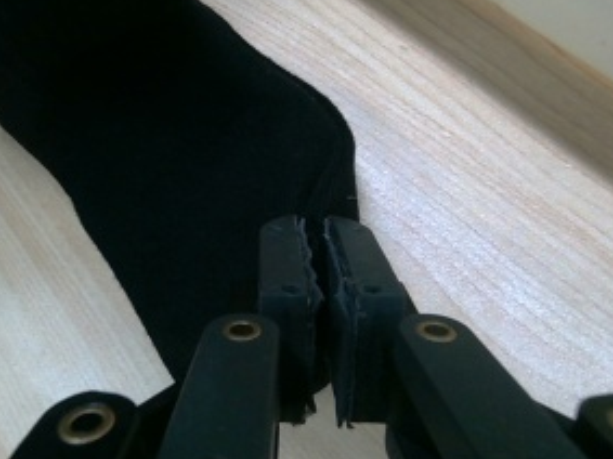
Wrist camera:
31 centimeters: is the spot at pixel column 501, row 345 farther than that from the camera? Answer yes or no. no
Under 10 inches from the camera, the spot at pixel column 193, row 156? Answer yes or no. yes
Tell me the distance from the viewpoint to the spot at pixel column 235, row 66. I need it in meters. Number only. 0.147
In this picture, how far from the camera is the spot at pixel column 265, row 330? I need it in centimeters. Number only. 6.5
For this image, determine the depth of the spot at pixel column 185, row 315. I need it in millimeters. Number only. 128
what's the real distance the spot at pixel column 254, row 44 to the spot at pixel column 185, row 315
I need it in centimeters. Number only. 9.7
